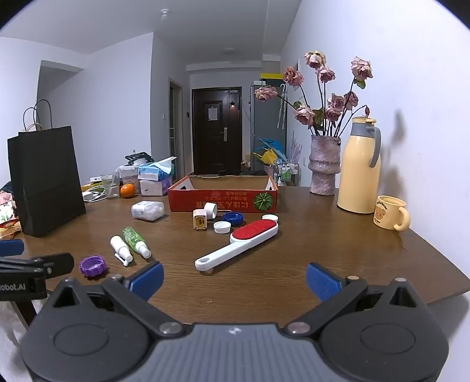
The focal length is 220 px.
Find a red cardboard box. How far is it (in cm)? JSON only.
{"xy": [238, 194], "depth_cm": 63.0}
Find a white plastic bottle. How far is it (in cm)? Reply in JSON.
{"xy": [123, 254], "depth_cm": 38.3}
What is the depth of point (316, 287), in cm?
11.7
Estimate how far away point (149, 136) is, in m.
2.84
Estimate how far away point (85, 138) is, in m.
2.82
